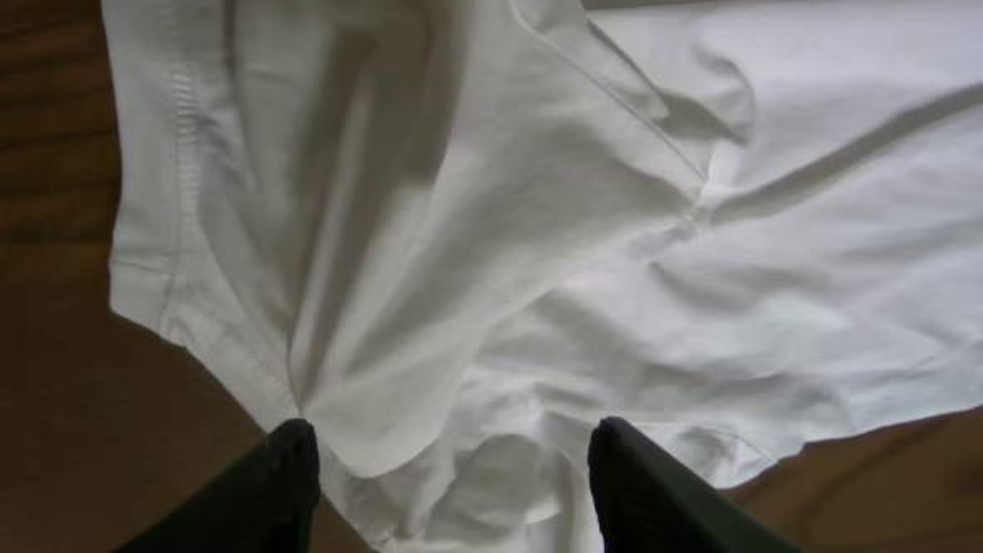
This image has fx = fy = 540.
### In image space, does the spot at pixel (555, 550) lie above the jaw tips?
No.

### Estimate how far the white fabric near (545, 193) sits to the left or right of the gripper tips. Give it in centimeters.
Maybe 2.8 centimeters to the right.

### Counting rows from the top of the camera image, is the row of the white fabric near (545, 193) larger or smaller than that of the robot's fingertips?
The row number is smaller for the white fabric near (545, 193).

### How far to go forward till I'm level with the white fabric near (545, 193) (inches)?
3.5 inches more.

